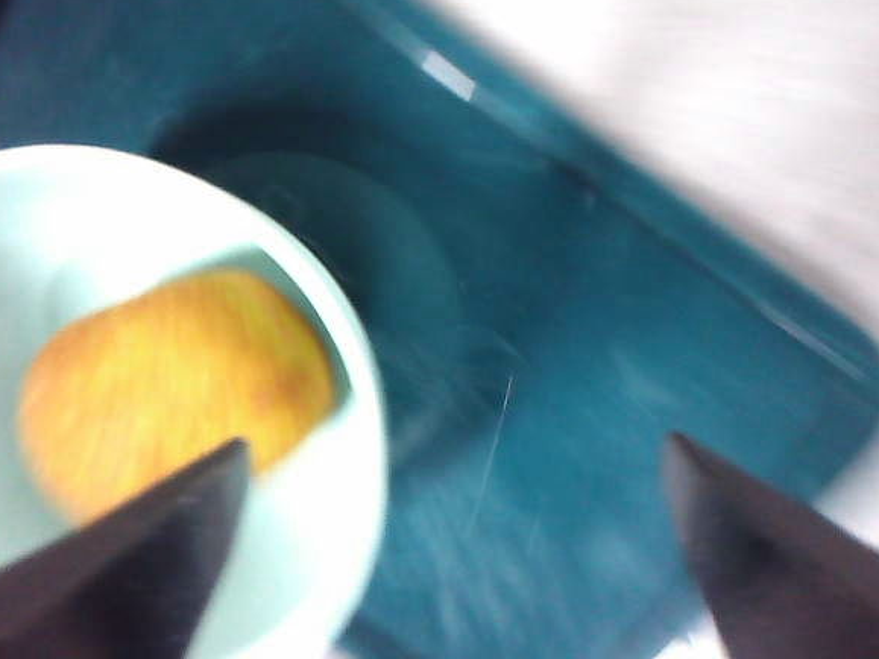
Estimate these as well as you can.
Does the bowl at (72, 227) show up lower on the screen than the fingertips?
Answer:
no
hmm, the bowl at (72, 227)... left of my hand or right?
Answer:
left
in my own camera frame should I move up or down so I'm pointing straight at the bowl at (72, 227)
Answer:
up
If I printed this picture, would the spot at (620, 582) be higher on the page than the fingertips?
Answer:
no
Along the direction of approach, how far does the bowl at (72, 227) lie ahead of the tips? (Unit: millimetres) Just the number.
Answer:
48
